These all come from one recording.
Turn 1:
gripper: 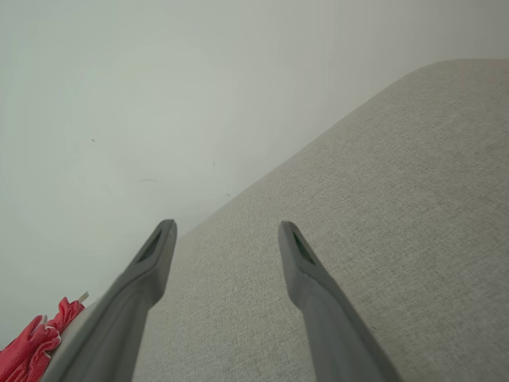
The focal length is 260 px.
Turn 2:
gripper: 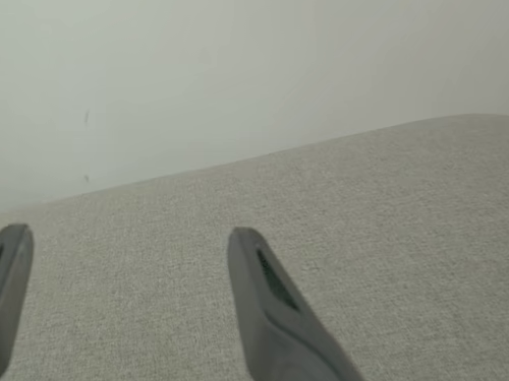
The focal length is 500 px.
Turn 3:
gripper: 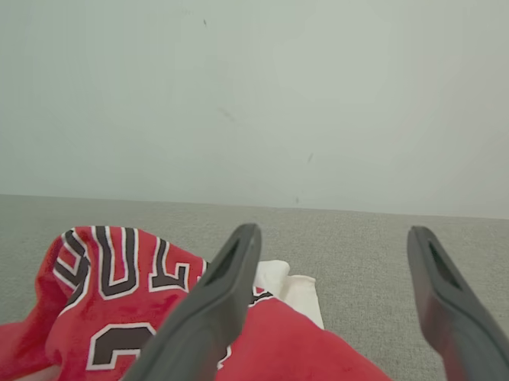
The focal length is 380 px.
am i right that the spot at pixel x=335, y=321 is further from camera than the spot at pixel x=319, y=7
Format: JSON {"estimate": false}
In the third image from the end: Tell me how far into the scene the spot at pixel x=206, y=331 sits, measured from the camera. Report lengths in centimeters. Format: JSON {"estimate_cm": 24.8}
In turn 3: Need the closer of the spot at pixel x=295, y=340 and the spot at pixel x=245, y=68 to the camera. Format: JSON {"estimate": "spot at pixel x=295, y=340"}
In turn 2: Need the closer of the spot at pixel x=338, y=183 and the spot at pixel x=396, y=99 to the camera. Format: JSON {"estimate": "spot at pixel x=338, y=183"}
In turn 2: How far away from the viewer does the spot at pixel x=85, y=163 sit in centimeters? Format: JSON {"estimate_cm": 69.2}
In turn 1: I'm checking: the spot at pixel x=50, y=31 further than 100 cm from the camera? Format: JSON {"estimate": false}
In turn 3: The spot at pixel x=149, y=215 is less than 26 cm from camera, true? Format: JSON {"estimate": false}
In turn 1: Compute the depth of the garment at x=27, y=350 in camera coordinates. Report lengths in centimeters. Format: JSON {"estimate_cm": 40.0}
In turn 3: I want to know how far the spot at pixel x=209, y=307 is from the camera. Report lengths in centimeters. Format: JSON {"estimate_cm": 8.4}
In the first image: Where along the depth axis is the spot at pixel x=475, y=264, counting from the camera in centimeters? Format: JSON {"estimate_cm": 16.9}
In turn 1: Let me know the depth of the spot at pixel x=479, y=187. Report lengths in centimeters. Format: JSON {"estimate_cm": 20.4}
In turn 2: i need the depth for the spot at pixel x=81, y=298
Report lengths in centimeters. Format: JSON {"estimate_cm": 29.8}
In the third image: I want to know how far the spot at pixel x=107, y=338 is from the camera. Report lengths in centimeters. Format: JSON {"estimate_cm": 22.7}
